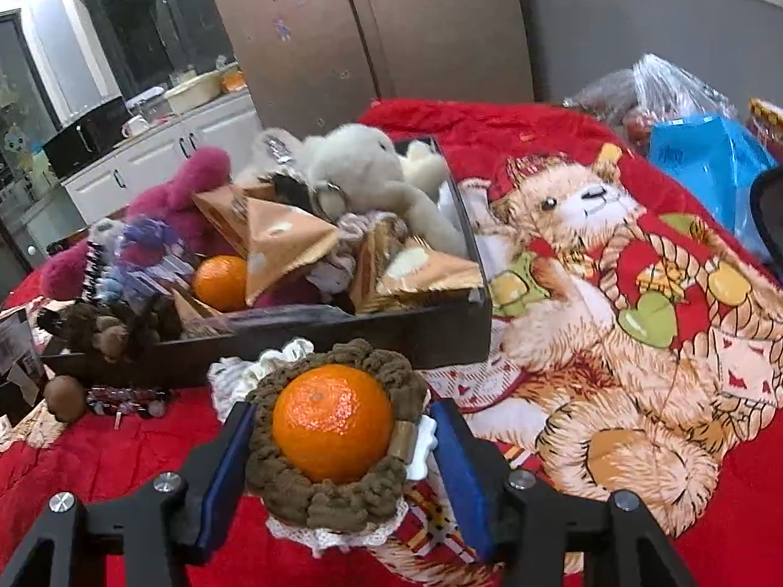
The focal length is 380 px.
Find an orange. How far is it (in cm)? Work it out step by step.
Location: (333, 414)
Edges: (291, 461), (377, 381)
Span in pixels = √((377 - 291)² + (461 - 381)²) = 117 px
Physical span ≈ 3.4 cm
Depth = focal length · physical span / span in pixels = 380 · 3.4 / 117 = 11.0 cm
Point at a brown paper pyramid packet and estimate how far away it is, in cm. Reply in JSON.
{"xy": [289, 237], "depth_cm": 17.2}
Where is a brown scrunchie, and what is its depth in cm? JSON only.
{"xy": [340, 508], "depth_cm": 9.1}
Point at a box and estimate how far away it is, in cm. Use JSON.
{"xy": [449, 334], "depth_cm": 15.8}
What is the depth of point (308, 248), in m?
0.171
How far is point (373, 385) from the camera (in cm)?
11.0
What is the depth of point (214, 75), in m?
1.472
